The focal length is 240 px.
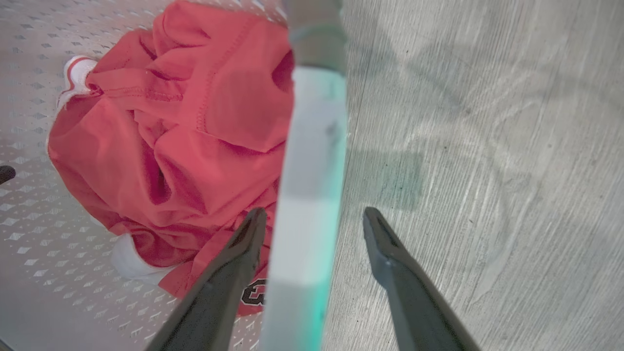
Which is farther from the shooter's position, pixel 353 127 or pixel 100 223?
pixel 100 223

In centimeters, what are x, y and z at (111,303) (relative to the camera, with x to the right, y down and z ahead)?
(-16.1, 10.5, 18.7)

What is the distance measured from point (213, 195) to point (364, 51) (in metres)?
0.158

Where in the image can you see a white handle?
(307, 194)

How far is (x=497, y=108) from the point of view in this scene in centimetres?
16.7

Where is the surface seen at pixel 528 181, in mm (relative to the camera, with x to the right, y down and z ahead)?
(158, 5, 168)

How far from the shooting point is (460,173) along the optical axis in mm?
181

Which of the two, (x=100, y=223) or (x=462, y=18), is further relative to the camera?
(x=100, y=223)

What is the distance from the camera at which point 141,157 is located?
17.7 centimetres

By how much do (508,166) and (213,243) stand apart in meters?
0.225

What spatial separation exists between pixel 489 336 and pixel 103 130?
0.354 m

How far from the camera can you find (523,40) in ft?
0.511

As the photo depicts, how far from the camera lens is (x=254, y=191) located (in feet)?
0.562

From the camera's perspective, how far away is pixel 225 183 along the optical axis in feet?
0.543

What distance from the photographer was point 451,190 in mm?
184

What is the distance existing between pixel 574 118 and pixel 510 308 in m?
0.149

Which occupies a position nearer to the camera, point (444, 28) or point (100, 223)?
point (444, 28)

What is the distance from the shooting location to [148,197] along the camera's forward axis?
175 millimetres
